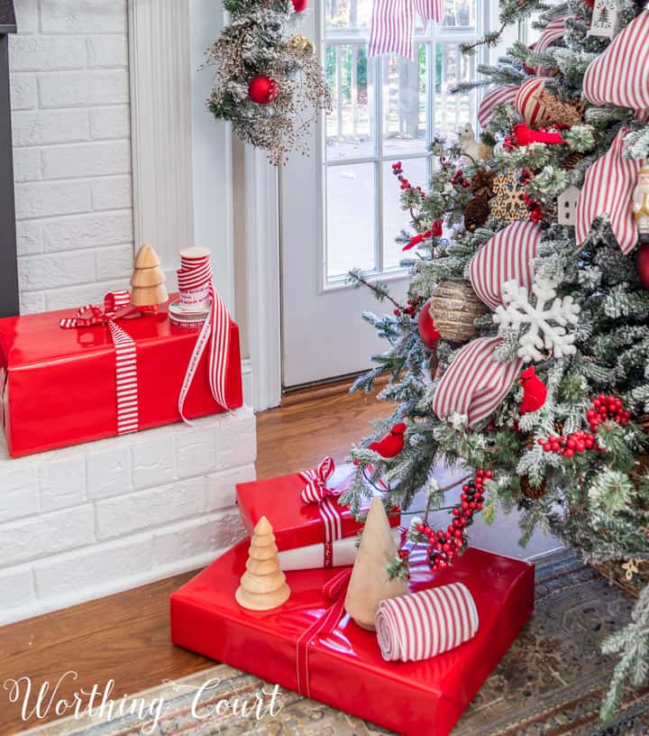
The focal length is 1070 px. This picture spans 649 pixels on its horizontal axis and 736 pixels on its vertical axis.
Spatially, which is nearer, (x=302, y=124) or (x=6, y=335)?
(x=6, y=335)

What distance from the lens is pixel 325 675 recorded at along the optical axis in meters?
1.80

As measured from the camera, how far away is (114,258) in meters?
2.72

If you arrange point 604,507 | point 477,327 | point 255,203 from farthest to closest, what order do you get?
point 255,203 → point 477,327 → point 604,507

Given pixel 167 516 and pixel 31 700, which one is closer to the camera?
pixel 31 700

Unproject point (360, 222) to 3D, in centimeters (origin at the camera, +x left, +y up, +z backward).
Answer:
(-11, 45, -330)

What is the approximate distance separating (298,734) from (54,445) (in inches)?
29.3

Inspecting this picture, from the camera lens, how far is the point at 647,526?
167 cm

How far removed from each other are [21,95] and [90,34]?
0.22m

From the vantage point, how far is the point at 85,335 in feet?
7.12

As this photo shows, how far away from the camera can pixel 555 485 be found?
1783 millimetres

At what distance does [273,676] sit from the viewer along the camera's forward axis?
188 cm

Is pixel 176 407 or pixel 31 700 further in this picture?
pixel 176 407

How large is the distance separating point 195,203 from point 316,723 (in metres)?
1.45

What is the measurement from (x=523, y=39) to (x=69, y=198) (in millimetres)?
1599

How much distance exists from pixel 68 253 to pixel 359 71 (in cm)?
107

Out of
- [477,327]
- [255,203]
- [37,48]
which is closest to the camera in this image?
[477,327]

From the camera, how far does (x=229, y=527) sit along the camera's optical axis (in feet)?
7.61

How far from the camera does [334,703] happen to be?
5.94 ft

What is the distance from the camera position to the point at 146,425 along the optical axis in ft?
7.20

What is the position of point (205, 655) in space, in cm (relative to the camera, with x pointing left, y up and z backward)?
(22, -53, -196)

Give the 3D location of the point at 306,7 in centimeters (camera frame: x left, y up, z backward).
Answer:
(5, 93, -277)

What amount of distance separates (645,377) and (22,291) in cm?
153
